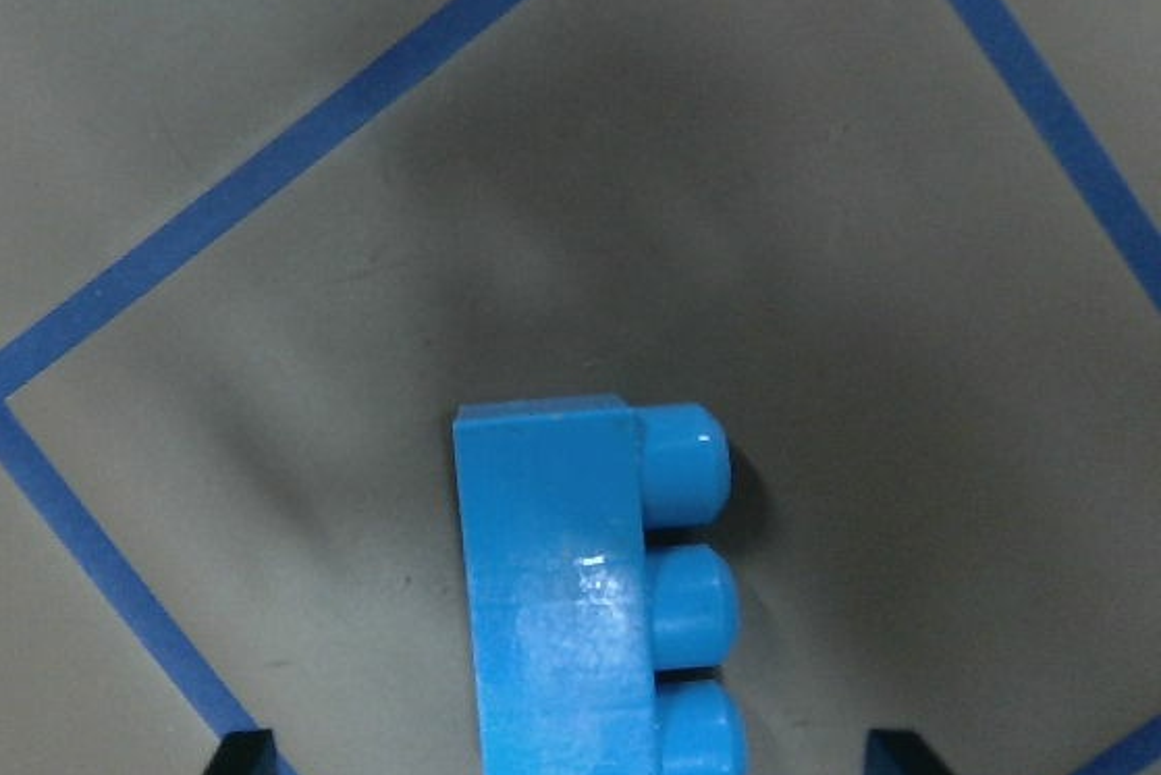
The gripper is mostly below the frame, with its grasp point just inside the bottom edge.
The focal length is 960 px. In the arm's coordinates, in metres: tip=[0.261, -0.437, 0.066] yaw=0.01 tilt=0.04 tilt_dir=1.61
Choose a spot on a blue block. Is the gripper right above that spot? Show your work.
Blue block: pixel (582, 611)
Going straight down, the gripper lands at: (563, 664)
Error right in the picture ~ 0.004 m
Error up in the picture ~ 0.011 m
Picture right, in the arm's axes = (cos(yaw), sin(yaw)) = (cos(0.01), sin(0.01)) = (1.000, 0.010)
Picture up, in the arm's axes = (-sin(yaw), cos(yaw)) = (-0.010, 1.000)
Move = error right * picture right + error up * picture up = 0.004 * (1.000, 0.010) + 0.011 * (-0.010, 1.000) = (0.004, 0.011) m
Target = tip + move = (0.261, -0.437) + (0.004, 0.011) = (0.265, -0.426) m
Length of the move = sqrt(0.004**2 + 0.011**2) = 0.012 m
Lined up (within 0.02 m)? 0.012 < 0.02, so yes
